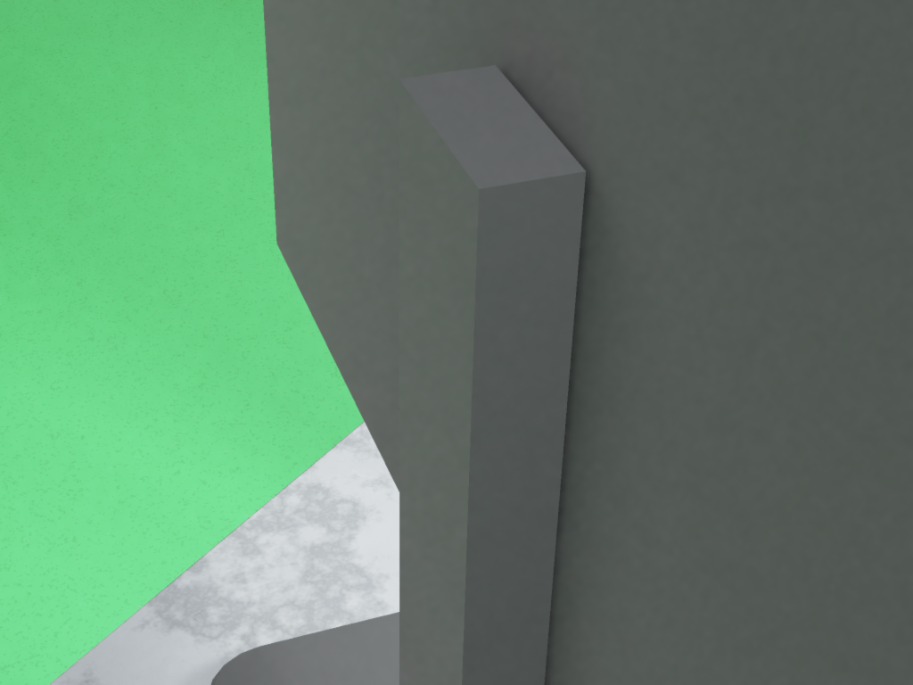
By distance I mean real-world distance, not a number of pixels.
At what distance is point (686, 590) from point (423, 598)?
0.13 meters

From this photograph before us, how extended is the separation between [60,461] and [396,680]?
1158mm

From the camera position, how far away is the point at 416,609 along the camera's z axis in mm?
453

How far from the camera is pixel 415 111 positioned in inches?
14.20

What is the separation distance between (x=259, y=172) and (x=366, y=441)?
151.7cm

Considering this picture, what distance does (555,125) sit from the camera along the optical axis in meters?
0.35

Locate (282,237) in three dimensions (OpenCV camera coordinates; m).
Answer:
(-0.078, -0.047, 0.681)

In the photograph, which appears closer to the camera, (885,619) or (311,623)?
(885,619)

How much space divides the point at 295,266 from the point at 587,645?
30.9 centimetres

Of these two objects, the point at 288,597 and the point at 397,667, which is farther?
the point at 288,597

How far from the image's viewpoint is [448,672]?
43.2 cm

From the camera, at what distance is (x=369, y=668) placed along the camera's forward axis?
572 millimetres

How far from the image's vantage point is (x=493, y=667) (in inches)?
16.53

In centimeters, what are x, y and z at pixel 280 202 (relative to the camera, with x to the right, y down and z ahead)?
(-7.7, -6.1, 67.0)

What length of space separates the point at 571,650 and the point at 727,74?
0.626ft

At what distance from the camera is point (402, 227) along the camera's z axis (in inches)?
15.37

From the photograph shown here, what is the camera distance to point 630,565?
35.7cm

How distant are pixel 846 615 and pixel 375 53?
273 mm

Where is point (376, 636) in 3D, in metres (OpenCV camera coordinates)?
(-0.031, 0.112, 0.586)

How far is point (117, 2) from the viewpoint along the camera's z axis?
2628 millimetres

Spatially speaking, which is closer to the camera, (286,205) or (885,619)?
(885,619)

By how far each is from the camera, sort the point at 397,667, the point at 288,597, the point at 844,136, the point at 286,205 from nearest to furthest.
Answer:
the point at 844,136 < the point at 397,667 < the point at 288,597 < the point at 286,205

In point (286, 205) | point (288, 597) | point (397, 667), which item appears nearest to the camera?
point (397, 667)
